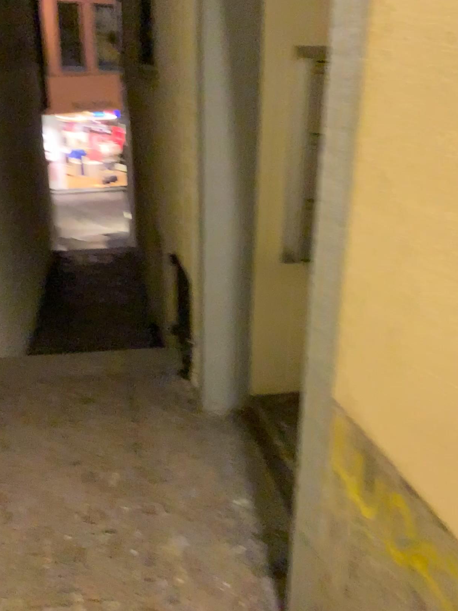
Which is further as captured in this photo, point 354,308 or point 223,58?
point 223,58

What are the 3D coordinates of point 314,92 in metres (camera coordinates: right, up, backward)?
(0.38, 0.94, -2.68)

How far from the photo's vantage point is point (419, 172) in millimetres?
987

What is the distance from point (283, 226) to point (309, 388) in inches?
60.2

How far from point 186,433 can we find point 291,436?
58 cm

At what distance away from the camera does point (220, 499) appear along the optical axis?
2711mm

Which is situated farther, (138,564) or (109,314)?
(109,314)

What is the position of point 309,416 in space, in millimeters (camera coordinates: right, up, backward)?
(211, -295, -1606)

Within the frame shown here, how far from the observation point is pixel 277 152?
2867 mm

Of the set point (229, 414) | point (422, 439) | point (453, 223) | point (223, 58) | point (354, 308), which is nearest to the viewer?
point (453, 223)

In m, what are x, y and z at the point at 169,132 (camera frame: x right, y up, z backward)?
(-0.32, 0.94, -3.30)

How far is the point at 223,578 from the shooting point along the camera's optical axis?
231 cm

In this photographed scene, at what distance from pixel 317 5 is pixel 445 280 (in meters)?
2.14

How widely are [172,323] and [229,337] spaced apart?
1.01 metres

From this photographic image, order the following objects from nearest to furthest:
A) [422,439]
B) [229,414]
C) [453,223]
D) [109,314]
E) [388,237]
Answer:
[453,223], [422,439], [388,237], [229,414], [109,314]

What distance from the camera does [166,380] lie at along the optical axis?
3710 millimetres

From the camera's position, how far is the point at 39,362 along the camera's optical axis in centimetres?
389

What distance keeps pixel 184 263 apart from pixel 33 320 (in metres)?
1.64

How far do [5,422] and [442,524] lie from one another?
2.76m

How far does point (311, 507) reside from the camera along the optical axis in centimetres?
163

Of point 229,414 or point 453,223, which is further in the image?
point 229,414

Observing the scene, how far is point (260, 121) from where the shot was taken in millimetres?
2850

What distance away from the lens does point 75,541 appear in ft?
8.14
